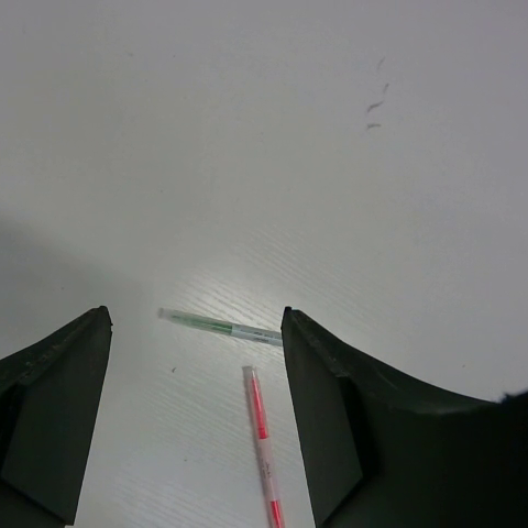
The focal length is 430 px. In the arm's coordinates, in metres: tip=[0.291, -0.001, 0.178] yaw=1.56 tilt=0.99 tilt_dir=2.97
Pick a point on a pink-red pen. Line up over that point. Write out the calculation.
Pink-red pen: at (252, 387)
Spot straight below the gripper: (146, 312)
Error right in the image ≈ 0.081 m
Error up in the image ≈ -0.058 m
Image right, in the arm's axes = (cos(yaw), sin(yaw)) = (cos(1.56), sin(1.56)) = (0.011, 1.000)
Image up, in the arm's axes = (-sin(yaw), cos(yaw)) = (-1.000, 0.011)
Move = error right × image right + error up × image up = 0.081 × (0.011, 1.000) + (-0.058) × (-1.000, 0.011) = (0.059, 0.080) m
New position = tip + move = (0.291, -0.001) + (0.059, 0.080) = (0.350, 0.079) m
Length of the move = √(0.059² + 0.080²) = 0.099 m
Lined up before moving (within 0.02 m)? 0.099 ≥ 0.02, so no
